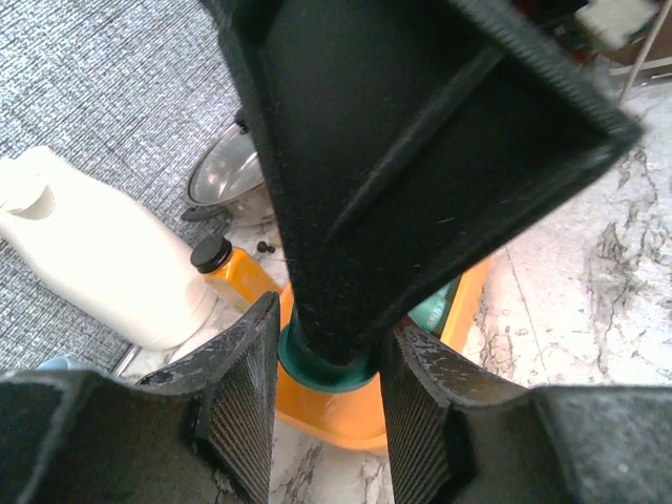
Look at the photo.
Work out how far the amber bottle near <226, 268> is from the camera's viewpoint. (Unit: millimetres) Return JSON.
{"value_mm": 410}

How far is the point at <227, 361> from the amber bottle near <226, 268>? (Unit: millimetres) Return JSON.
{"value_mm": 336}

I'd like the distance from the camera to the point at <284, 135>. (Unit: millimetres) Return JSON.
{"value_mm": 79}

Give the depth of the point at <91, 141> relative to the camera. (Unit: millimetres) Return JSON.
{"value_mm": 542}

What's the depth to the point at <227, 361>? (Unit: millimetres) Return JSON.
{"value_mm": 85}

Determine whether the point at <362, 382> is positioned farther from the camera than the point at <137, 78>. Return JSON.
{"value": false}

